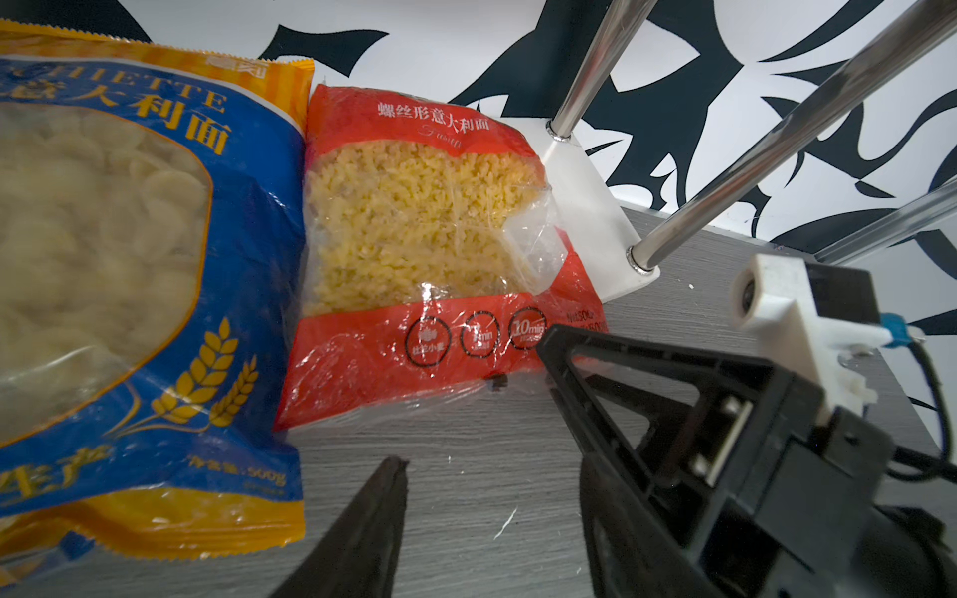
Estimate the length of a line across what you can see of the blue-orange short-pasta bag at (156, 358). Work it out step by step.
Physical size ≈ 21.4 cm
Edge pixels: (156, 46), (156, 557)
Size in the image = 557 - 46 = 511 px
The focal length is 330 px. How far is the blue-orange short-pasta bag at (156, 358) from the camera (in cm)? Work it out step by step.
Depth = focal length · physical size / size in the image = 330 · 21.4 / 511 = 13.8 cm
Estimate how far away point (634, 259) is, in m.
0.308
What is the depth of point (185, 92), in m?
0.160
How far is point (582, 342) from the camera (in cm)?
14.0
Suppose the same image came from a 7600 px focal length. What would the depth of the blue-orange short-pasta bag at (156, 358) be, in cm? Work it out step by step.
Depth = focal length · physical size / size in the image = 7600 · 21.4 / 511 = 318.3 cm
